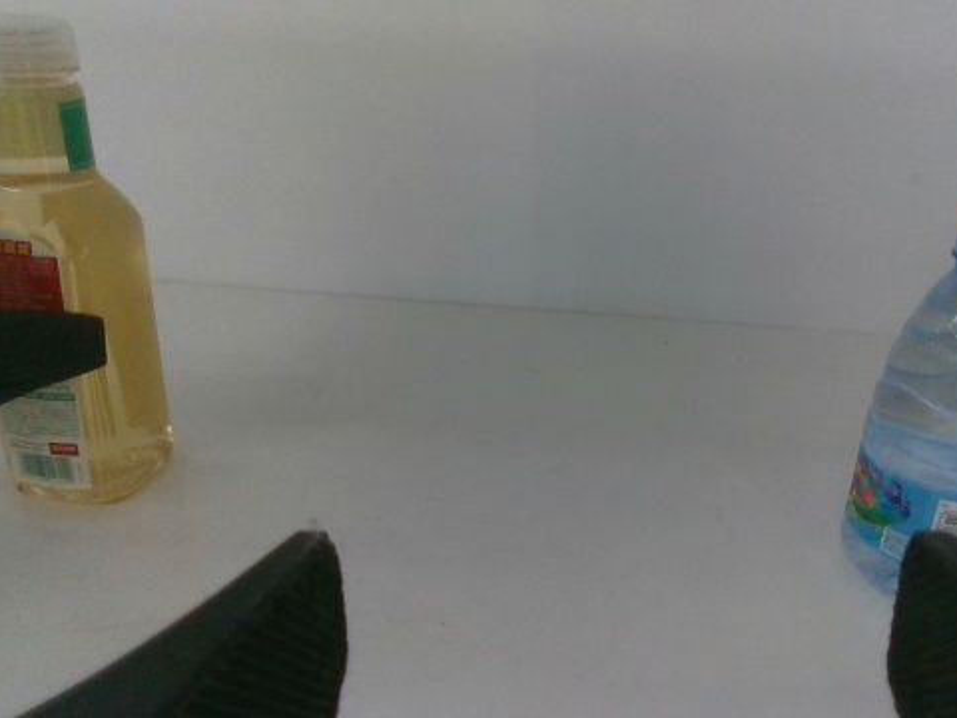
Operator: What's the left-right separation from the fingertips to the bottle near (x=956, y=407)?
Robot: right by 14.4 centimetres
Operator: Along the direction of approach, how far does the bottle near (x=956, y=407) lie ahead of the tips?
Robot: roughly 22.8 centimetres
